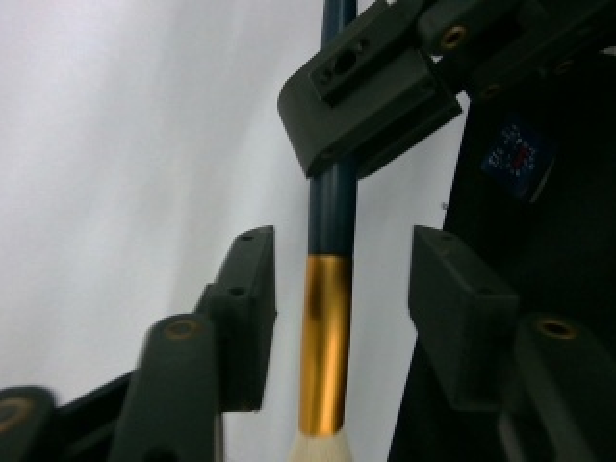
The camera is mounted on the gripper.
> How far should the jaws open to grab the gold ferrule? A rough figure will do.
1 centimeter
